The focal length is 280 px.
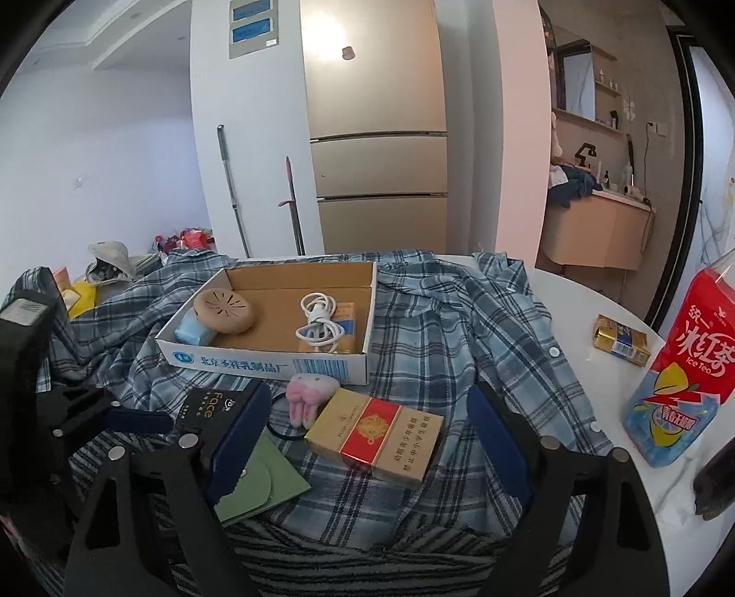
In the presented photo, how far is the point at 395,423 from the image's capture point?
190 millimetres

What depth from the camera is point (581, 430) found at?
0.174m

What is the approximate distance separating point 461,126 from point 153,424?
1.700 m

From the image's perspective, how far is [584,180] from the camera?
887mm

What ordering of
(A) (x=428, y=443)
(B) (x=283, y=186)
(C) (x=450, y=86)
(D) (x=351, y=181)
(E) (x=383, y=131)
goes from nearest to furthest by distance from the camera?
(A) (x=428, y=443)
(E) (x=383, y=131)
(D) (x=351, y=181)
(C) (x=450, y=86)
(B) (x=283, y=186)

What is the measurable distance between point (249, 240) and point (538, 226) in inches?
67.26

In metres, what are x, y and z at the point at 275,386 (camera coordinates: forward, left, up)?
(0.254, 0.087, -0.077)

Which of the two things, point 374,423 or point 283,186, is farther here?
point 283,186

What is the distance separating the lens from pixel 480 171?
4.150 ft

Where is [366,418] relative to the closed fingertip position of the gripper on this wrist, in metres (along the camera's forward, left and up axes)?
(0.066, 0.001, -0.045)

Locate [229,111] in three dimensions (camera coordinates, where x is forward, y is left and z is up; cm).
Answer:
(125.9, 83.0, 118.1)

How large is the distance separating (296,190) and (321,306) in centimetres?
144.6

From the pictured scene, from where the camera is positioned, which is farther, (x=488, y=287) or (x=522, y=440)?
(x=488, y=287)

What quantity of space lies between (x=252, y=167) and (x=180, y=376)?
5.226ft

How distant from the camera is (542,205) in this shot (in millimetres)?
1036

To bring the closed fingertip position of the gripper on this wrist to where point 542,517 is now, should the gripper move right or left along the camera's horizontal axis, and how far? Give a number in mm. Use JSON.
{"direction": "right", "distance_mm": 39}

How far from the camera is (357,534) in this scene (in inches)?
5.45

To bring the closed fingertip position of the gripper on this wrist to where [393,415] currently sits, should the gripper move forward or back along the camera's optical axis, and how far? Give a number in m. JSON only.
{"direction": "forward", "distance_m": 0.067}

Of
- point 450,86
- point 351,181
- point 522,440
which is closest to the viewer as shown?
point 522,440

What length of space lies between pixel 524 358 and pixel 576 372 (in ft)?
0.303

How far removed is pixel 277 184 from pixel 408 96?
0.987m

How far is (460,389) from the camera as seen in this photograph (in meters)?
0.228

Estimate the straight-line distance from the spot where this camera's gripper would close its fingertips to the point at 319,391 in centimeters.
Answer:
10.2

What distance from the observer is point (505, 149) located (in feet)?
3.073

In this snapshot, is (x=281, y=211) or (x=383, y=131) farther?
(x=281, y=211)

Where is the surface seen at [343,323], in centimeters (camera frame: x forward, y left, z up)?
(30.0, 2.4, -1.7)

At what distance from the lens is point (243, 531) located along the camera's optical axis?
0.387 feet
